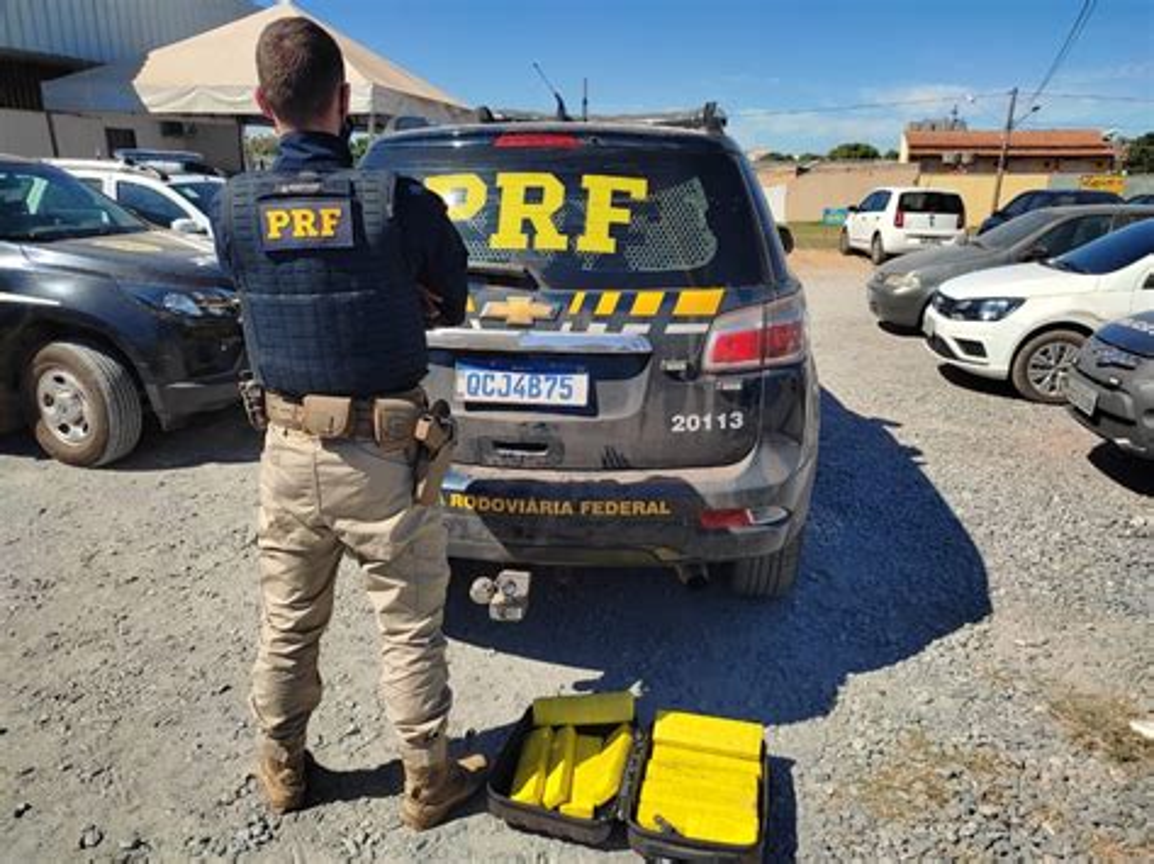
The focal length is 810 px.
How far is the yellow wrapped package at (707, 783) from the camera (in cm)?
220.9
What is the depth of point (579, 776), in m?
2.25
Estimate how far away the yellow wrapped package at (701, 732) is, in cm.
235.0
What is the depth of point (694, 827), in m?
2.08
